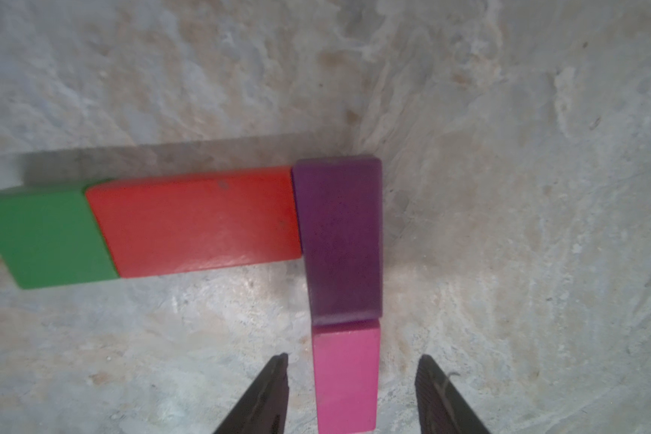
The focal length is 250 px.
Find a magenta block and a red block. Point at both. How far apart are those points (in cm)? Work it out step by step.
Magenta block: at (346, 372), depth ≈ 11.1 cm
Red block: at (196, 224), depth ≈ 8.3 cm
Gap in the image plane ≈ 7.8 cm
Depth gap = 11.1 − 8.3 = 2.8 cm
Total distance = √(gap in the image plane² + depth gap²) = √(7.8² + 2.8²) = 8.3 cm
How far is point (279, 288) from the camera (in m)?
0.112
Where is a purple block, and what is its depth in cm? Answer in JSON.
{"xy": [339, 237], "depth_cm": 9.0}
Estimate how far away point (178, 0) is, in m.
0.076
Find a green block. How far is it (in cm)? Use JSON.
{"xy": [51, 237], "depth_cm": 7.8}
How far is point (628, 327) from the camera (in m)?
0.144
